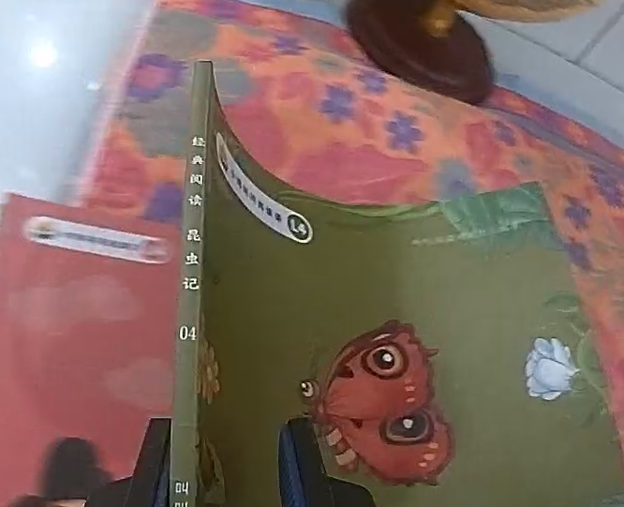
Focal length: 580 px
The distance from the camera to the point at (135, 246) is 210 mm.
From the lens, the point at (181, 449) is about 97 mm away.
The image puts the point at (170, 502) at a depth of 88 mm.
